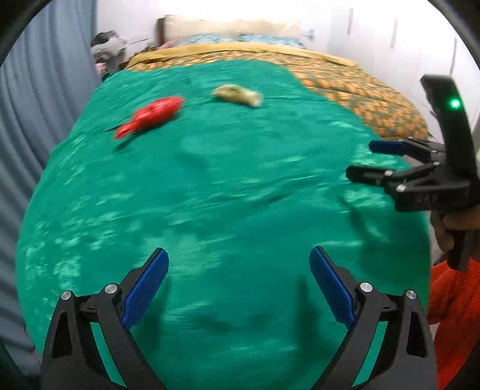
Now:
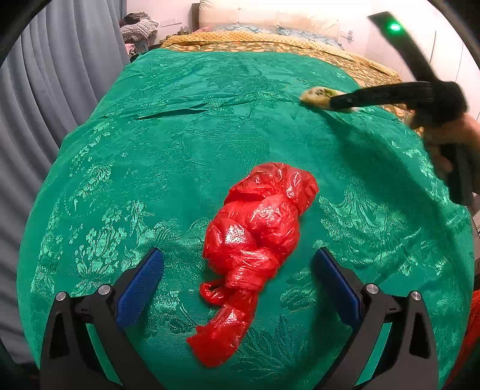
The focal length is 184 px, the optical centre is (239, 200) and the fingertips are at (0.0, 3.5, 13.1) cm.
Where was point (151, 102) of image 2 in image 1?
[114, 118]
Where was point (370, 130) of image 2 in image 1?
[283, 112]
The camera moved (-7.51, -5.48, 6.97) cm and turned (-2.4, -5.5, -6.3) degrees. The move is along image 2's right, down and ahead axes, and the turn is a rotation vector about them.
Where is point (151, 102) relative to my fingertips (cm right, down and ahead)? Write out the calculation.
Match in image 1: (114, 118)
Lens distortion: too large to triangulate
Depth ≈ 23.8 cm
Right of the camera ≈ -14.0 cm
Down from the camera ≈ -15.6 cm
From the fingertips = (right, down, depth) - fingertips = (-14.0, -15.6, 23.8) - (0.0, 3.5, 13.1) = (-14.0, -19.1, 10.7) cm
Between the fingers? no
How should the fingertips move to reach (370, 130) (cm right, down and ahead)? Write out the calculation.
Match in image 1: (283, 112)
Lens distortion: too large to triangulate
Depth ≈ 21.7 cm
Right of the camera ≈ 20.4 cm
Down from the camera ≈ -10.8 cm
From the fingertips = (right, down, depth) - fingertips = (20.4, -10.8, 21.7) - (0.0, 3.5, 13.1) = (20.4, -14.3, 8.6) cm
Between the fingers? no
